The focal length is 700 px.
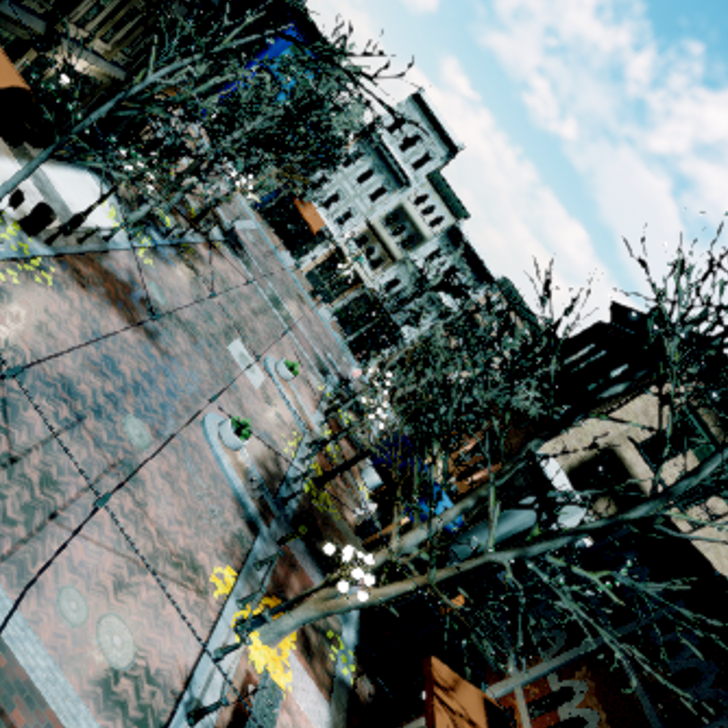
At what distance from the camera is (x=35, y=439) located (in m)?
13.2

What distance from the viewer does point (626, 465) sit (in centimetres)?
2668

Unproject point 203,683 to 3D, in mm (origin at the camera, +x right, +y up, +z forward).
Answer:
(-3257, -6363, 13689)

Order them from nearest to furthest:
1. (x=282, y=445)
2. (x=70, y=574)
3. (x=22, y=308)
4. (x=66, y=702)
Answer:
(x=66, y=702) < (x=70, y=574) < (x=22, y=308) < (x=282, y=445)

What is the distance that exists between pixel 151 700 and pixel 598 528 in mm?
8976

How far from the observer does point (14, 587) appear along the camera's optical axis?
10.6 m

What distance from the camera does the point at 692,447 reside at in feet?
86.9

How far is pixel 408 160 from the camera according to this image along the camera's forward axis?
170 feet

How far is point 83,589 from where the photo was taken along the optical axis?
39.8ft

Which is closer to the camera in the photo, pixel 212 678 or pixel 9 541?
pixel 9 541

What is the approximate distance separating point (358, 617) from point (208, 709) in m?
11.1

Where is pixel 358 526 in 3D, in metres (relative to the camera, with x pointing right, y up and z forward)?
(-0.44, -6.38, 28.07)

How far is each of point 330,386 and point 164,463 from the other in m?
21.6

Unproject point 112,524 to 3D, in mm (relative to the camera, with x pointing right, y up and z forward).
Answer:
(-5330, -3383, 14022)

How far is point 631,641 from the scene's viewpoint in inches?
693

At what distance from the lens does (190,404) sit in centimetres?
2110

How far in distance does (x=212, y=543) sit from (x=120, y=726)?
6.42 metres

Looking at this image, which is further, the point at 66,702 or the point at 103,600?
the point at 103,600

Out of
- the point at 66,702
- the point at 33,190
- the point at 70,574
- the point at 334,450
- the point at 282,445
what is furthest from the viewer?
the point at 334,450

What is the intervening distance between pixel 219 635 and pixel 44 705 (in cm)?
545

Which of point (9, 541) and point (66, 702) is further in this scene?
point (9, 541)

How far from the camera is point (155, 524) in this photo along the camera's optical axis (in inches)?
612

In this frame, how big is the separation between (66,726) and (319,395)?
26459 mm
